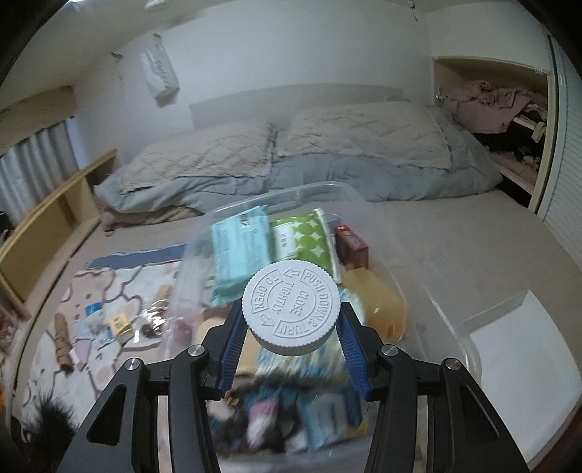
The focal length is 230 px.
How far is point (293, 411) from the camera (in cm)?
14.3
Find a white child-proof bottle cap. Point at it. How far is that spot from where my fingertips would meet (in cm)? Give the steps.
Where the fingertips would meet: pixel (295, 312), depth ≈ 12.9 cm
White child-proof bottle cap: pixel (291, 312), depth ≈ 10.1 cm
Ahead = object depth − fingertip depth = 10.1 − 12.9 = -2.8 cm
Right of the fingertips ≈ -0.2 cm
Down from the fingertips ≈ -0.8 cm
Distance = √(ahead² + right² + down²) = √((-2.8)² + (-0.2)² + (-0.8)²) = 2.9 cm
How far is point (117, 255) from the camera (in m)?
0.612
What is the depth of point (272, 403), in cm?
14.6
